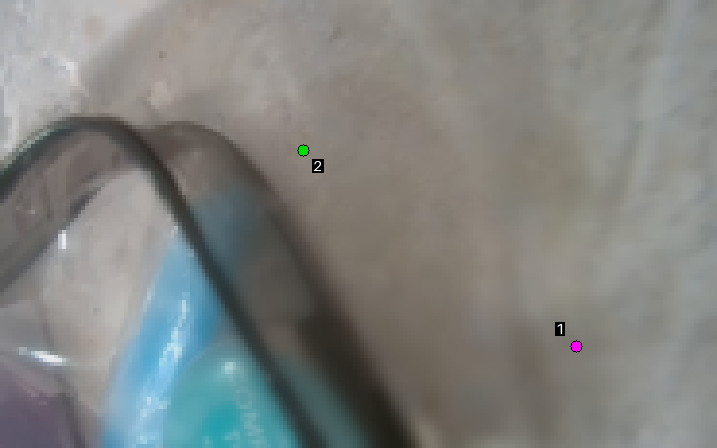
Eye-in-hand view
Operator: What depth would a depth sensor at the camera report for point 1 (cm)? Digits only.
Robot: 11.3
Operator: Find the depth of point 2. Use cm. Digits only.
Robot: 11.9
